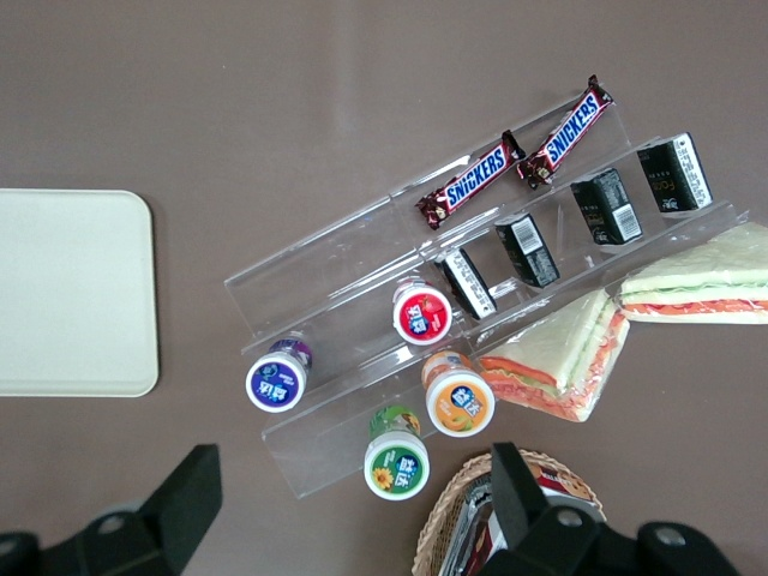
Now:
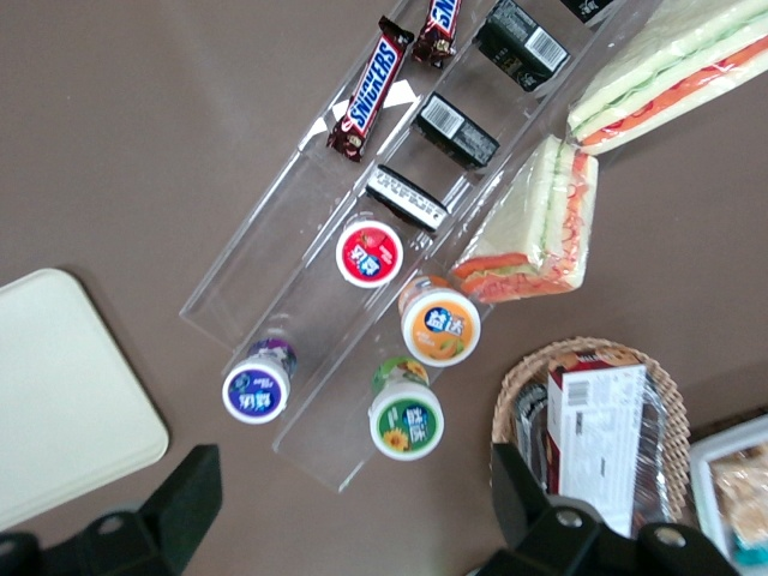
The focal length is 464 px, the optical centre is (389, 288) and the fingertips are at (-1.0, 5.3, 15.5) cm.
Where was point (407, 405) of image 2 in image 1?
[405, 454]
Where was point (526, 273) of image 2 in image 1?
[546, 391]
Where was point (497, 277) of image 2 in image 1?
[518, 382]
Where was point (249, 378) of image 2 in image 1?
[276, 370]
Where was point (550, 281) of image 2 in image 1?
[562, 407]
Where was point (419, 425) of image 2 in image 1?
[407, 474]
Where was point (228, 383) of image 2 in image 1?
[257, 367]
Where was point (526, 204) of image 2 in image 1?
[568, 339]
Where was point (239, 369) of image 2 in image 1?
[271, 358]
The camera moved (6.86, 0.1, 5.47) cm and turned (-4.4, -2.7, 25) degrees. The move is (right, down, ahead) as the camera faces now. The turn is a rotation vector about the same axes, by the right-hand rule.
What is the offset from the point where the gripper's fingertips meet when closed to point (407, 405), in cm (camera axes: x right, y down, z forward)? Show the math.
Same point in image 1: (405, 454)
Lens distortion: small
With the camera's turn undone = (405, 454) rotated by (4.4, 2.7, -25) degrees = (486, 390)
Shift in x = 486 - 407 = 79 px
Pixels from centre = 486 - 389 = 97 px
Depth = (focal length * move right - pixels from centre * move ahead) / shift = (464 * 6.86 - 97 * 5.47) / 79 = (3183.04 - 530.59) / 79 = 2652.45 / 79 = 33.6 cm
Right of the camera = (x - centre x) * depth / focal length = (407 - 389) * 33.6 / 464 = 1.3 cm
Down from the camera = (y - centre y) * depth / focal length = (405 - 288) * 33.6 / 464 = 8.5 cm
From the fingertips = (right, down, depth) - fingertips = (1.3, 8.5, 33.6) - (-1.0, 5.3, 15.5) = (2.3, 3.2, 18.1) cm
If I closed now, would that point be between the fingertips? no
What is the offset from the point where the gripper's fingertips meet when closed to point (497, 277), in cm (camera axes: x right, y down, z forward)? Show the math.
Same point in image 1: (518, 382)
Lens distortion: small
With the camera's turn undone = (518, 382) rotated by (4.4, 2.7, -25) degrees = (561, 279)
Shift in x = 561 - 497 = 64 px
Pixels from centre = 561 - 389 = 172 px
Depth = (focal length * move right - pixels from centre * move ahead) / shift = (464 * 6.86 - 172 * 5.47) / 64 = (3183.04 - 940.84) / 64 = 2242.2 / 64 = 35.0 cm
Right of the camera = (x - centre x) * depth / focal length = (497 - 389) * 35.0 / 464 = 8.1 cm
Down from the camera = (y - centre y) * depth / focal length = (277 - 288) * 35.0 / 464 = -0.8 cm
From the fingertips = (right, down, depth) - fingertips = (8.1, -0.8, 35.0) - (-1.0, 5.3, 15.5) = (9.1, -6.1, 19.5) cm
If I closed now, would that point be between the fingertips? no
